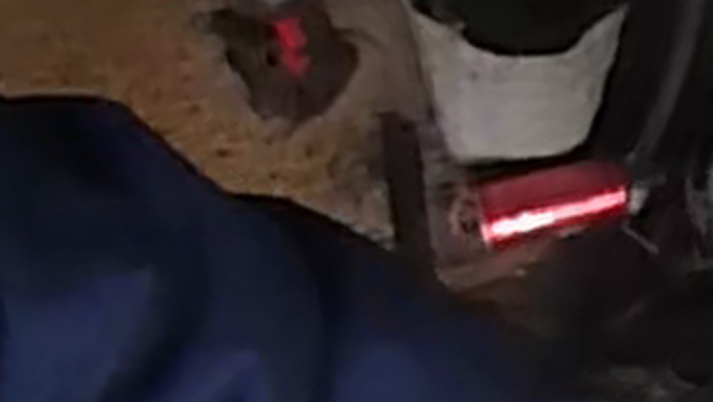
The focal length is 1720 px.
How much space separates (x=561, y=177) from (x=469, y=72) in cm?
15.8

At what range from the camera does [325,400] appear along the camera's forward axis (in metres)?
0.456

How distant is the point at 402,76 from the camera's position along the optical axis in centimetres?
158.3

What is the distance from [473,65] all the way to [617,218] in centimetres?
19.6

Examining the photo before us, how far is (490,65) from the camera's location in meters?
1.351

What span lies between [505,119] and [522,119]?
0.014 meters

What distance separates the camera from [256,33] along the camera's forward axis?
57.74 inches

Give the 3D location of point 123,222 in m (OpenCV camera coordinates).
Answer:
(-0.054, 0.005, 0.412)

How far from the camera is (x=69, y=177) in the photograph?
0.419 meters

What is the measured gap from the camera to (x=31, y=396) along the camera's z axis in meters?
0.392

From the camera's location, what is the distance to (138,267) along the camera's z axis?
0.406 metres

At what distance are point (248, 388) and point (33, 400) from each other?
0.214ft

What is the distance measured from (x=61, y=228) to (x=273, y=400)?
0.079 meters

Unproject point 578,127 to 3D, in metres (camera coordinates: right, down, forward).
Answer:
(0.188, -0.062, 1.444)

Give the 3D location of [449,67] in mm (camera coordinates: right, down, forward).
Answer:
(75, -107, 1379)

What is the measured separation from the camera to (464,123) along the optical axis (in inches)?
56.87

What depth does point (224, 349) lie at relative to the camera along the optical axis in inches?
17.17
